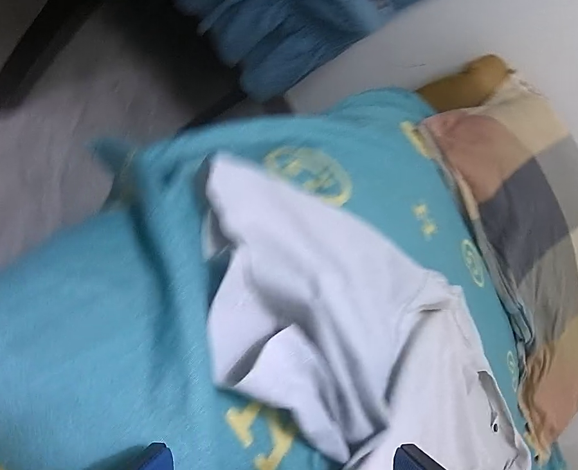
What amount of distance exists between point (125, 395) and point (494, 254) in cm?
69.6

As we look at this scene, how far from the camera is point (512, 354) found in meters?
0.73

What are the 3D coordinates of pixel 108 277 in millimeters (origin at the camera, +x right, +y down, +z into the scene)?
(-79, 16, 199)

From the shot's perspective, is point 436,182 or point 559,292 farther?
point 559,292

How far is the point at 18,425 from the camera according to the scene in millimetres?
136

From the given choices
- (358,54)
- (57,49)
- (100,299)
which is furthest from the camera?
(358,54)

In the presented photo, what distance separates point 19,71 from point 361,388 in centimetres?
60.3

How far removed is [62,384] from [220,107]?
2.539 ft

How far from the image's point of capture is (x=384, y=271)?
0.35 metres

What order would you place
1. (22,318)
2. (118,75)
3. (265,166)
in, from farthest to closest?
(118,75)
(265,166)
(22,318)

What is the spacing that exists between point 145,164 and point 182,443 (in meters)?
0.16

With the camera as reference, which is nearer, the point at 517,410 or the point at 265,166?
the point at 265,166

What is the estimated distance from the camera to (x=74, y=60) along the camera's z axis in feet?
2.47

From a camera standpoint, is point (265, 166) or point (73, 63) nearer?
point (265, 166)

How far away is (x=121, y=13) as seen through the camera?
0.90m

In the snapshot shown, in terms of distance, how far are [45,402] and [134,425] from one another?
37mm

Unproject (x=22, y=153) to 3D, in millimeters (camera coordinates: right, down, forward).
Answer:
(-380, -136, 613)

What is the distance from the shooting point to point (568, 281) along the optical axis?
0.80m

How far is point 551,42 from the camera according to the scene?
87.6 cm

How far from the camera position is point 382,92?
2.420 feet

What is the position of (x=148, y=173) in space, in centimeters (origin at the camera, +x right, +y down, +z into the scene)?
(-7.6, -3.5, 25.5)

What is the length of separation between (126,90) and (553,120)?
796 millimetres

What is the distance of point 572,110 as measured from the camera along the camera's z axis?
0.90m
